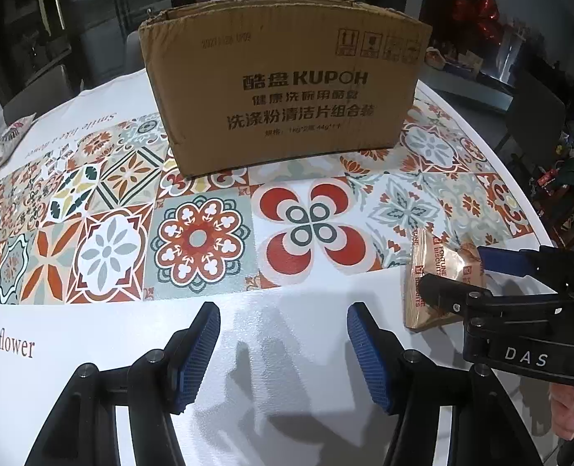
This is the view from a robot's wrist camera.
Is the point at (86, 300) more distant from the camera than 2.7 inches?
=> yes
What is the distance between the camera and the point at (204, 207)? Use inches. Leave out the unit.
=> 8.3
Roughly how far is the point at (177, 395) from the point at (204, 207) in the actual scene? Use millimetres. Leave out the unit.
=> 170
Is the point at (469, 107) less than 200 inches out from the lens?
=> yes
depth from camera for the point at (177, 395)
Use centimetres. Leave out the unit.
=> 6.1
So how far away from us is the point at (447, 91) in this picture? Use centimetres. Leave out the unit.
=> 169.8
